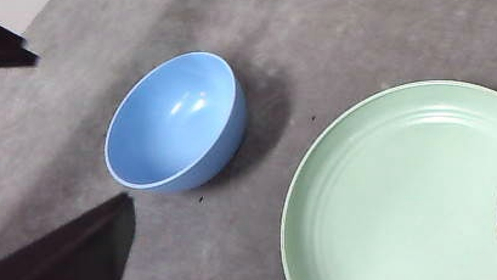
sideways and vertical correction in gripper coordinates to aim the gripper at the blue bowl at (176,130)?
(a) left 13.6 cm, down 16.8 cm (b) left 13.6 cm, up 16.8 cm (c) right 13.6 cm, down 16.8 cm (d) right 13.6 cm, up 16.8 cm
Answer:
a
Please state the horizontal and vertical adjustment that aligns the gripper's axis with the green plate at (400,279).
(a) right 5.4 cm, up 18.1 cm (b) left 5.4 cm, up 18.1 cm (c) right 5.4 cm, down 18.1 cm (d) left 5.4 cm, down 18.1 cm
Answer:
c
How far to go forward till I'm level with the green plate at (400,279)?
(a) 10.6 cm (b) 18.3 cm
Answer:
b
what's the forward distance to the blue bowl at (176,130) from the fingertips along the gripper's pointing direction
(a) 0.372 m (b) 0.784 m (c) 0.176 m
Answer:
a
